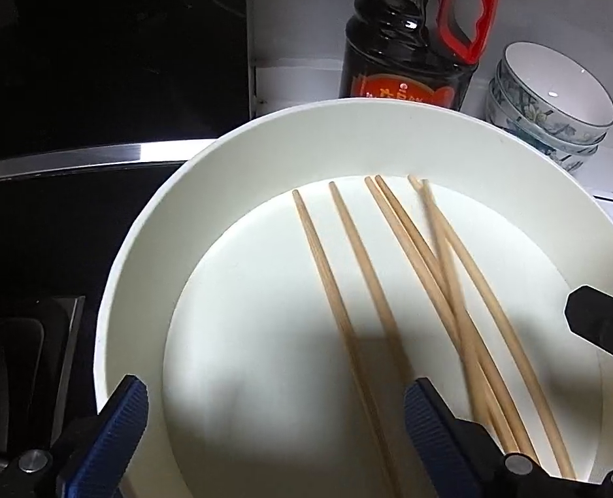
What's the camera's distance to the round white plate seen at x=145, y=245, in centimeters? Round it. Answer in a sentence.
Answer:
The camera sees the round white plate seen at x=145, y=245 at a depth of 17 centimetres.
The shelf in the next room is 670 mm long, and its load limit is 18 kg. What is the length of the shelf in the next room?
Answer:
The shelf in the next room is 670 mm long.
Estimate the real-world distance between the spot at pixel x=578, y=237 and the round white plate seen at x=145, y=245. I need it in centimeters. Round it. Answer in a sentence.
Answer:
The actual distance between the spot at pixel x=578, y=237 and the round white plate seen at x=145, y=245 is close to 26 centimetres.
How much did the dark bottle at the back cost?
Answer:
Can't tell from the photo.
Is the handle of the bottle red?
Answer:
Yes, the bottle's handle is red.
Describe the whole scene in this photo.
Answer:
A large round white container holds several thin wooden sticks that look like chopsticks. Behind it are a dark bottle with a red handle and a stack of patterned white bowls, with black surfaces to the left. Dark gripper fingers show at the bottom edge.
